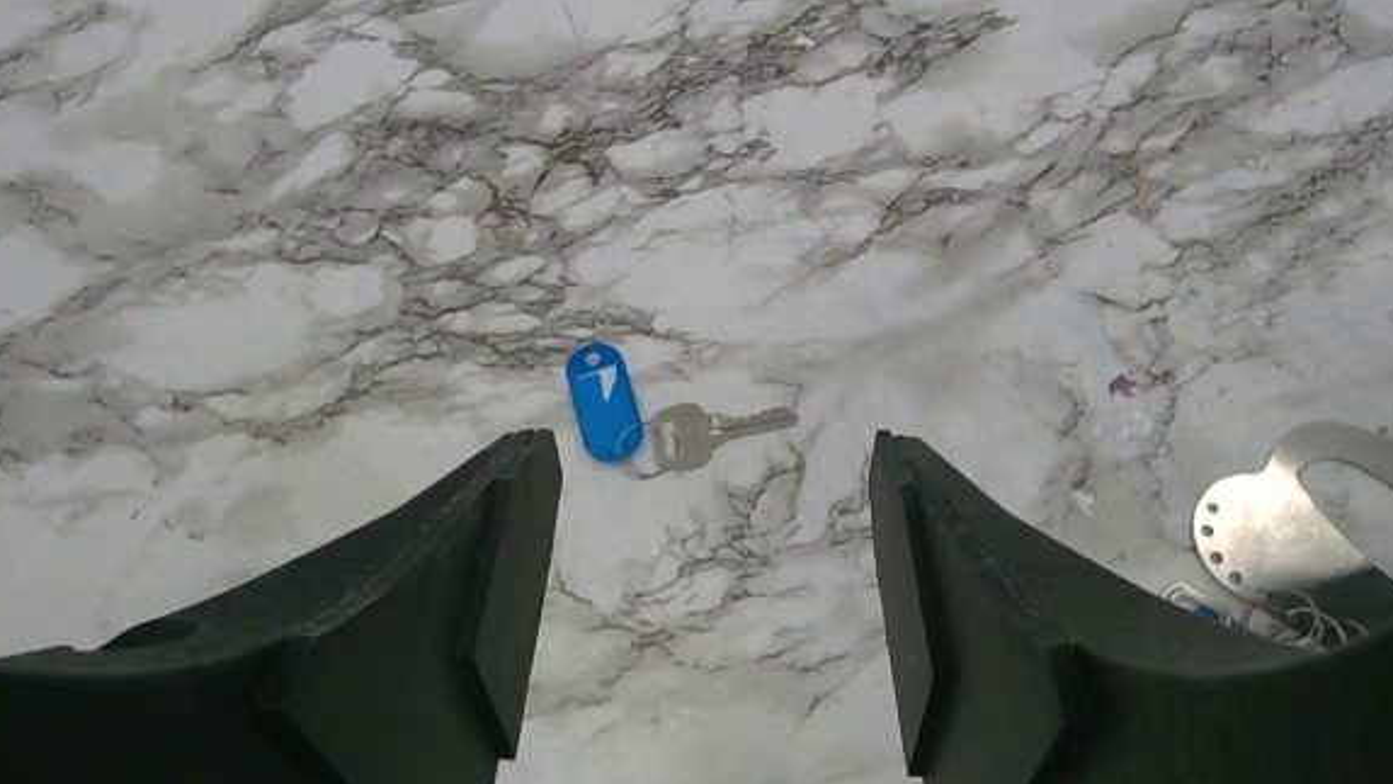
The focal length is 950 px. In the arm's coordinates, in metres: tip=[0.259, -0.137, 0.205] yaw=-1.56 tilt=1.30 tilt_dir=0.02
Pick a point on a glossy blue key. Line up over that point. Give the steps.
Glossy blue key: pixel (598, 375)
Spot straight below the gripper: (762, 625)
Offset right in the image ≈ -0.061 m
Offset up in the image ≈ 0.090 m
Image right, in the arm's axes = (cos(yaw), sin(yaw)) = (cos(-1.56), sin(-1.56)) = (0.011, -1.000)
Image up, in the arm's axes = (-sin(yaw), cos(yaw)) = (1.000, 0.011)
Move = offset right * image right + offset up * image up = -0.061 * (0.011, -1.000) + 0.090 * (1.000, 0.011) = (0.089, 0.062) m
New position = tip + move = (0.259, -0.137) + (0.089, 0.062) = (0.348, -0.075) m
Distance to move = sqrt(0.089^2 + 0.062^2) = 0.108 m
Lined up to begin with (within 0.02 m)? 0.108 >= 0.02, so no
